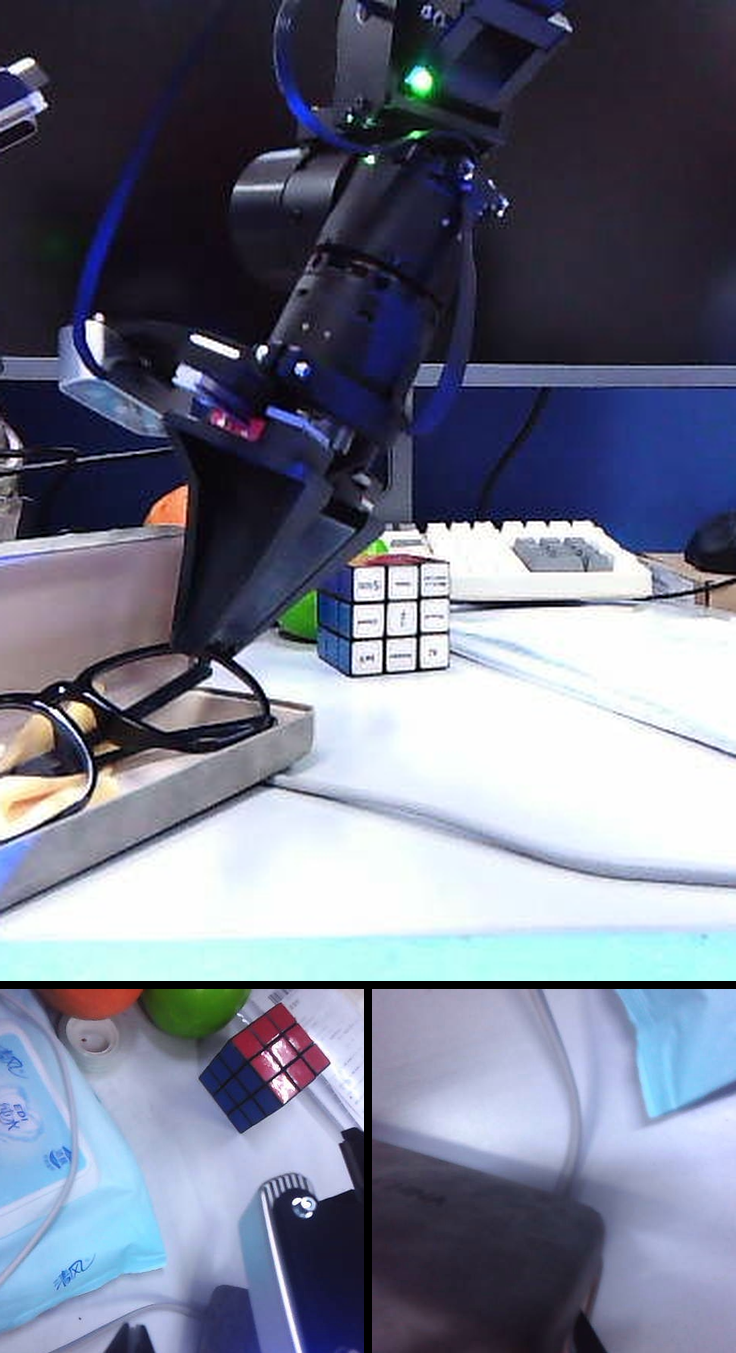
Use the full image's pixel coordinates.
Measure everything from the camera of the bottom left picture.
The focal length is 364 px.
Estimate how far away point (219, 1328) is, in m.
0.21
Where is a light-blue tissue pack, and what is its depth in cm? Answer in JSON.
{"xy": [10, 1174], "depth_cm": 20.0}
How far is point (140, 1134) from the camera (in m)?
0.27
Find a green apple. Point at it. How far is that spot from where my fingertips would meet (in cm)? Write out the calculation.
Where the fingertips would meet: at (133, 1329), depth ≈ 9.5 cm
Green apple: at (194, 1005), depth ≈ 24.4 cm
Ahead = object depth − fingertip depth = 24.4 − 9.5 = 14.9 cm
Right of the fingertips ≈ 2.6 cm
Down from the fingertips ≈ -15.6 cm
Straight-line distance = √(ahead² + right² + down²) = √(14.9² + 2.6² + (-15.6)²) = 21.7 cm
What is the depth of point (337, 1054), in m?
0.33
